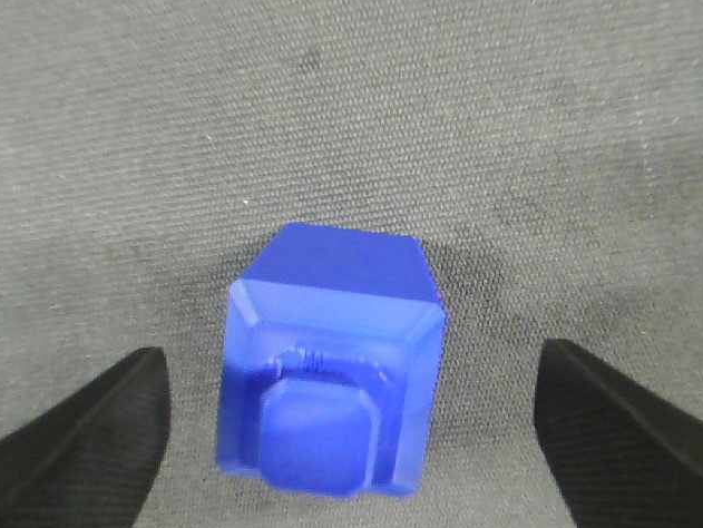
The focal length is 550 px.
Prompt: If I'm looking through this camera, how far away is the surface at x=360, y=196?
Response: Roughly 19 cm

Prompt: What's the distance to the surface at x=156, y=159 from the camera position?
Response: Roughly 19 cm

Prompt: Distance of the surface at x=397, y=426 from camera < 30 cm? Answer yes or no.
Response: Yes

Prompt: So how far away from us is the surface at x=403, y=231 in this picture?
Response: Roughly 19 cm

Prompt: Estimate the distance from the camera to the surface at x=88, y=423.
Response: Roughly 8 cm

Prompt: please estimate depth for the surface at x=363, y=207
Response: Roughly 19 cm

